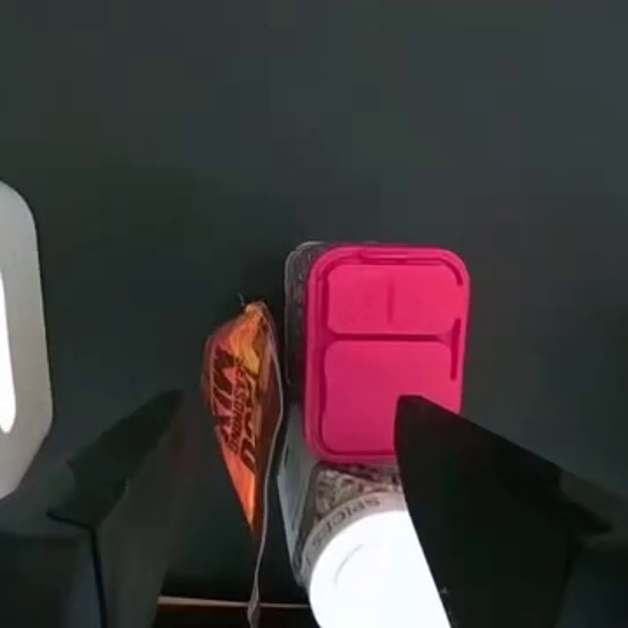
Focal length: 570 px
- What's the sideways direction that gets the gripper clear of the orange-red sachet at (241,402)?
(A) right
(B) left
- A
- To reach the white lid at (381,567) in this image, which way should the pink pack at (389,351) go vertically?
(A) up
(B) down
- B
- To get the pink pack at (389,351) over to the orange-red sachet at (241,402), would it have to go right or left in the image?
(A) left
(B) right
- A
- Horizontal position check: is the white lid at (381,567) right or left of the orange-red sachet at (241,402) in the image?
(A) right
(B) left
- A
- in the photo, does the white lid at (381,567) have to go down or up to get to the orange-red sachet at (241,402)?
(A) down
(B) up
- B
